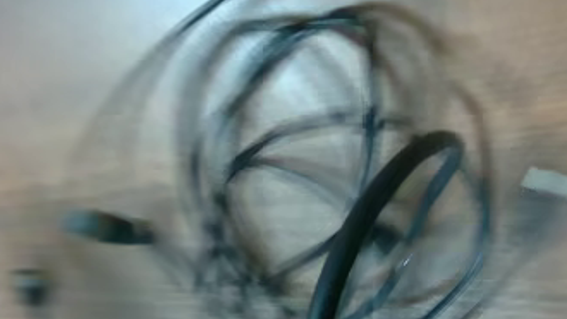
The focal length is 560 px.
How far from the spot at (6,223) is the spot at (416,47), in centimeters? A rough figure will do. That's roughly 30 cm.
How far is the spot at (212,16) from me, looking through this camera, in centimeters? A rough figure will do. About 23 cm from the camera.
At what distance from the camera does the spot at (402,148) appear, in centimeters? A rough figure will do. About 20 cm.
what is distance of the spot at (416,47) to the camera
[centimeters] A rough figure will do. 19 cm from the camera.
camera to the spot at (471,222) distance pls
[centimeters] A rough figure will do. Maybe 20 cm.
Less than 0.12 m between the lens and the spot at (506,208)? No.
